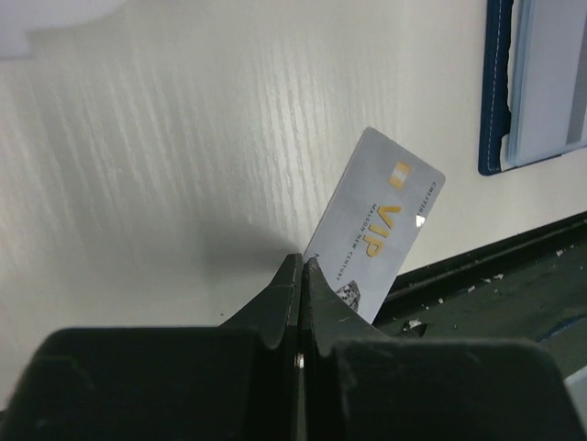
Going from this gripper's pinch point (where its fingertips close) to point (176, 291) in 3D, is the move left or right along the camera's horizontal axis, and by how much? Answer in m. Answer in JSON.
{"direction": "left", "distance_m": 0.047}

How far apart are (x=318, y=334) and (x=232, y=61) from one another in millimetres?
93

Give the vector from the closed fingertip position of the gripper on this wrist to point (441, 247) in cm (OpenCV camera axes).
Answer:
(7.4, -0.5, 3.6)

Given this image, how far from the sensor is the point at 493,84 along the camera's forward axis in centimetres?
16.3

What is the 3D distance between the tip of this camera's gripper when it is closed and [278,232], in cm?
1.8

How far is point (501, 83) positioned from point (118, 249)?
0.577ft

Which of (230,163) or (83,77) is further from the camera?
(230,163)

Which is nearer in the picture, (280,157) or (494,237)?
(280,157)

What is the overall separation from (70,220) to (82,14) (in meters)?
0.060

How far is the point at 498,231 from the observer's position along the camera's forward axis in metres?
0.201

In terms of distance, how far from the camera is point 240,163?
13.0 cm

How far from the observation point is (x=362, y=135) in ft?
0.482

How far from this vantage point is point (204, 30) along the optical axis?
0.113m

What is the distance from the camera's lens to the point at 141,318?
5.19 inches

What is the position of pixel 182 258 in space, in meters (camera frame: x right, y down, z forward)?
(-0.042, 0.014, 0.131)

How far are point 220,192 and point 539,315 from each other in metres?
0.232

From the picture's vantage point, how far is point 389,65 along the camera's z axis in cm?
14.2

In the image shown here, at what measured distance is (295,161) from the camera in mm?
138

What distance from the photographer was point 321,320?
0.083 metres

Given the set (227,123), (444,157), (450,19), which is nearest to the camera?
(227,123)

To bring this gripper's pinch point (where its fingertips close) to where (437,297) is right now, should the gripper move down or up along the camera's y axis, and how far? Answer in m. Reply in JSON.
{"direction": "down", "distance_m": 0.023}

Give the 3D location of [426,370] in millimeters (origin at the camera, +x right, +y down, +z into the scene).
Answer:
(11, 13, 31)

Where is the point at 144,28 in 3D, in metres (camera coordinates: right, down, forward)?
(-0.046, -0.057, 0.106)

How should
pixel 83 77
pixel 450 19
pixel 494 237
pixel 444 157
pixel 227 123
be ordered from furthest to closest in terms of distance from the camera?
1. pixel 494 237
2. pixel 444 157
3. pixel 450 19
4. pixel 227 123
5. pixel 83 77

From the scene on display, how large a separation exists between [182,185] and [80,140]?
33mm

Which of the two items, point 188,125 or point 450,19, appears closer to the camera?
point 188,125

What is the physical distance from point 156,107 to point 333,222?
0.081 meters
